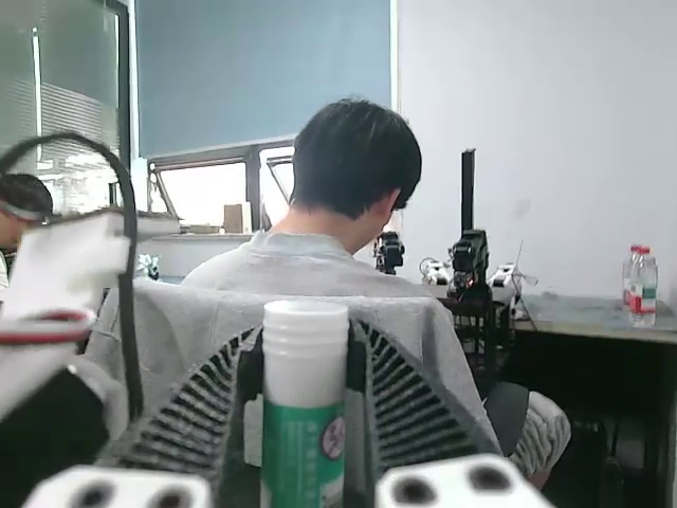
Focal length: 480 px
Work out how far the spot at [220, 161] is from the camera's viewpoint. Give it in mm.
2050 millimetres.
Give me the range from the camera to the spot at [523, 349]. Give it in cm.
130.5 centimetres.
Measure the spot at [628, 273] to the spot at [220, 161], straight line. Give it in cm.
155.6 centimetres.
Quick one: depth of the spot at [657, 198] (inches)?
49.6 inches.
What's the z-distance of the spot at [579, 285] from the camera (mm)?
1368 millimetres.
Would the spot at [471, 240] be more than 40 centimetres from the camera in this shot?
Yes.
